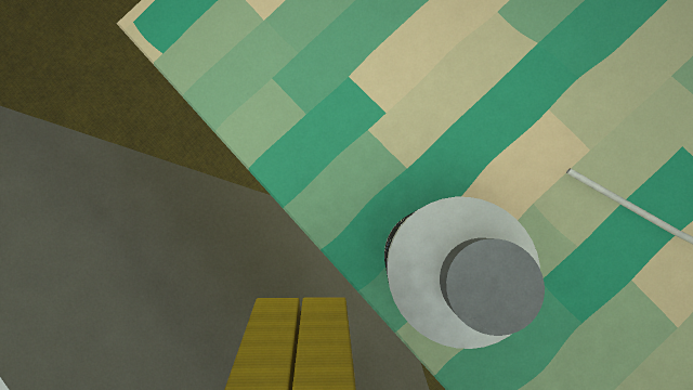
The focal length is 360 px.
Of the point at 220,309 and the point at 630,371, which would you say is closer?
the point at 630,371

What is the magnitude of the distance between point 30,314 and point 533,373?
0.297 metres

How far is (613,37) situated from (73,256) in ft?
1.314

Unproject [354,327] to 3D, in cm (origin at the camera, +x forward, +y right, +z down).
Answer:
(67.3, 1.5, 24.5)

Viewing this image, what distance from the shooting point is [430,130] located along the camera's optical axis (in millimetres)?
268

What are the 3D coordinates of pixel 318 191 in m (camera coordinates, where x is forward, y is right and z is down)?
(0.271, -0.021, -0.003)

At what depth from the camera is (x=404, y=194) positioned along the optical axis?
265mm

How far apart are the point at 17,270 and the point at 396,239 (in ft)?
0.661

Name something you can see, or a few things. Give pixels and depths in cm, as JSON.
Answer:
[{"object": "bottle", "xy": [468, 275], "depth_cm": 11.6}]

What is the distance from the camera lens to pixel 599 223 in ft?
0.825

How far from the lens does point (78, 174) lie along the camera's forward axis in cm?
31.2

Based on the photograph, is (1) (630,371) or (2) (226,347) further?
(2) (226,347)

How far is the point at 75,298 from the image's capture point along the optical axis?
21.1 cm

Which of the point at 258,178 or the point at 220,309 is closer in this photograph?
the point at 258,178

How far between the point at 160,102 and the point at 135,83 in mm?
117

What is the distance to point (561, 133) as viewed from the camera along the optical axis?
26.0 centimetres

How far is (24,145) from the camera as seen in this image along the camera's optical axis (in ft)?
0.924

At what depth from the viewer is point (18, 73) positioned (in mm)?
1311
